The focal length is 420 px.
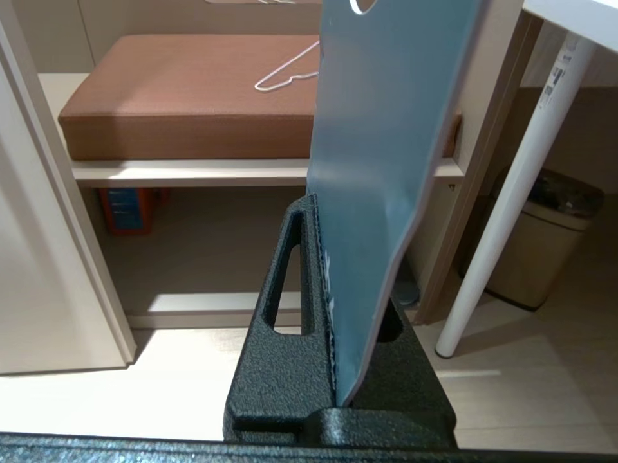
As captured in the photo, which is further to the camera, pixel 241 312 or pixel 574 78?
pixel 241 312

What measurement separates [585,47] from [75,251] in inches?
30.05

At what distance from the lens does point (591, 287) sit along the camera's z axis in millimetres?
1130

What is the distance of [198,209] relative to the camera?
1163 millimetres

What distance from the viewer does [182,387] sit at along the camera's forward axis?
84.8 centimetres

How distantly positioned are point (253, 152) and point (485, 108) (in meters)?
0.38

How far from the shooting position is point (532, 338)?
3.262 ft

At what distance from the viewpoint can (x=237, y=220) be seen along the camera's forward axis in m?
1.14

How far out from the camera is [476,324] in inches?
39.72

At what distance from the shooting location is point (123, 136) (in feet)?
2.26

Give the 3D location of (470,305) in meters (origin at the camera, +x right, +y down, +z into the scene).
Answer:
(0.305, 0.140, 0.813)

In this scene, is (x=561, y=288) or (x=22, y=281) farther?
(x=561, y=288)

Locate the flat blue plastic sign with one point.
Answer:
(380, 147)

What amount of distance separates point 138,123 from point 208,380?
535 millimetres

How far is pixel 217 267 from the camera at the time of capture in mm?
1024

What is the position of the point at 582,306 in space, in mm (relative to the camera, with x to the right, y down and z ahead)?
(679, 187, 1083)

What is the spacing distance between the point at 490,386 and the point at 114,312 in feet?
2.55

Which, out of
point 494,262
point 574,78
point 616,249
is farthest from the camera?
point 616,249
